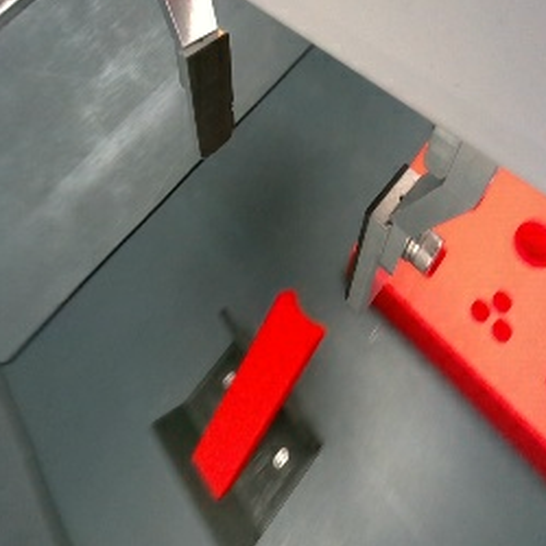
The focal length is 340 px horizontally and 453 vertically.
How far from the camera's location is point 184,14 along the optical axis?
121mm

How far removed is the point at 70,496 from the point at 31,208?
0.236 meters

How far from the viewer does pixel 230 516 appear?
0.299 metres

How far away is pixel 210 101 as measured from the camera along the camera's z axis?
0.139 m

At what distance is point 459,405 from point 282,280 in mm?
197

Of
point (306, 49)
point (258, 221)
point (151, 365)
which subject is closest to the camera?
point (151, 365)

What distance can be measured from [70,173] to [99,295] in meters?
0.110

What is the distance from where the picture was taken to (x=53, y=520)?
329mm

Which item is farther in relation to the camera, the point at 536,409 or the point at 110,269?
the point at 110,269

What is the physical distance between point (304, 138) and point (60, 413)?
0.373 metres

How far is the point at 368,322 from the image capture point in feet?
1.178

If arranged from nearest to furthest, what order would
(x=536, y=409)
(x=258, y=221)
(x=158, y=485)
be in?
(x=536, y=409)
(x=158, y=485)
(x=258, y=221)

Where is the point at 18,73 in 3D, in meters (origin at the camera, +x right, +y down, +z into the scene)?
(-0.270, -0.160, 0.351)

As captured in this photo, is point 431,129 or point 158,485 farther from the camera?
point 431,129

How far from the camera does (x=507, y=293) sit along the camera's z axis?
304mm

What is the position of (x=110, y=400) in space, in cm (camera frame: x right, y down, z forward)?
(-17.5, 10.3, 36.1)

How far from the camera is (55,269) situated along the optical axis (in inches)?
15.23

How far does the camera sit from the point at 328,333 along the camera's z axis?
0.360m

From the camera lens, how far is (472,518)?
299mm

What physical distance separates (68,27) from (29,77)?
0.059 m

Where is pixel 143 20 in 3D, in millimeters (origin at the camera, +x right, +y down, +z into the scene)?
(-152, -221, 390)

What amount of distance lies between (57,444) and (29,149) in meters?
0.241

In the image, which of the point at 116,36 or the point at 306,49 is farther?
the point at 306,49
